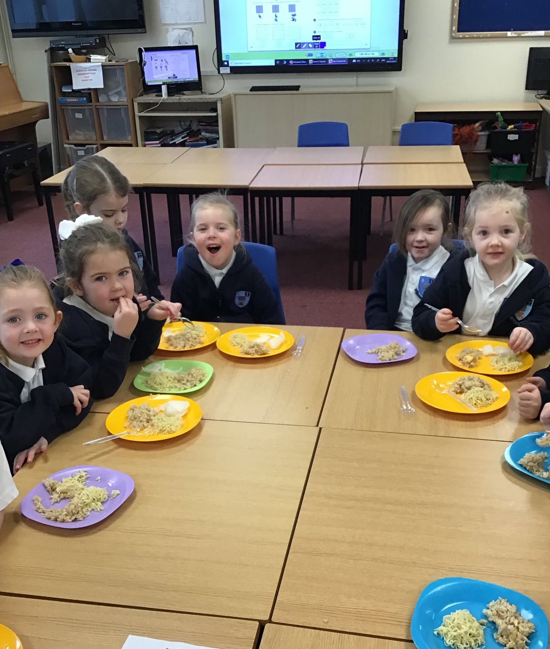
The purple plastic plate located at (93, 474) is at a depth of 2.14 m.
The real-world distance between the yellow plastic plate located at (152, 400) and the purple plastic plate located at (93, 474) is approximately 0.32 m.
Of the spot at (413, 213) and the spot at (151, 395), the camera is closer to the spot at (151, 395).
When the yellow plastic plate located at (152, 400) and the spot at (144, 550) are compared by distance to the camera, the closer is the spot at (144, 550).
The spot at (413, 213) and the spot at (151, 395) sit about 1.10 m from each other.
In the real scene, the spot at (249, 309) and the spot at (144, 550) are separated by 1.39 m, point to point.
